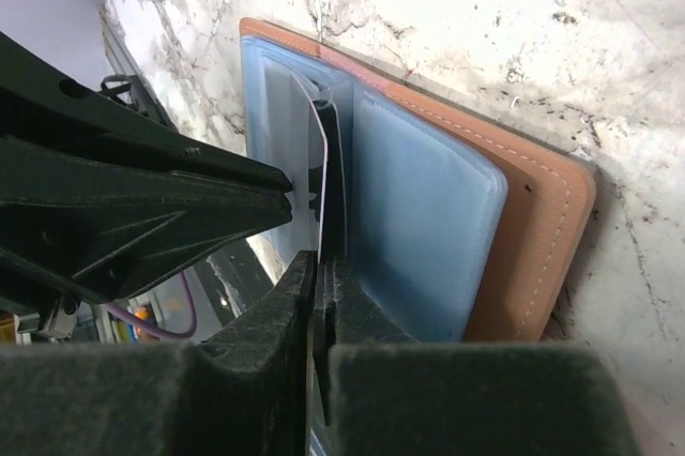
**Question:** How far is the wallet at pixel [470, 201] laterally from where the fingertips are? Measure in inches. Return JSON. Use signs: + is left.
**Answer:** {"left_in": -1.3}

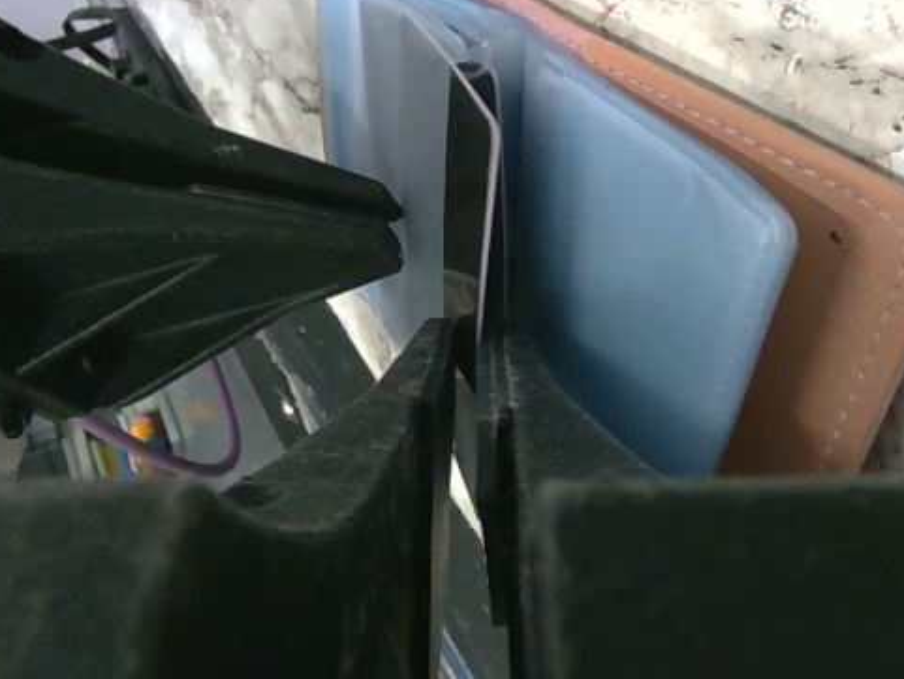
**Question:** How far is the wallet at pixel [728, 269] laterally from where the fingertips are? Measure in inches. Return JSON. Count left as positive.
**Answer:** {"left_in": -1.3}

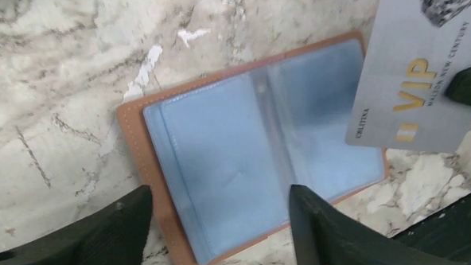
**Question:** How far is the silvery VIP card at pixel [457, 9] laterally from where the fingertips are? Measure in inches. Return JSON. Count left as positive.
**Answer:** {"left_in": -3.4}

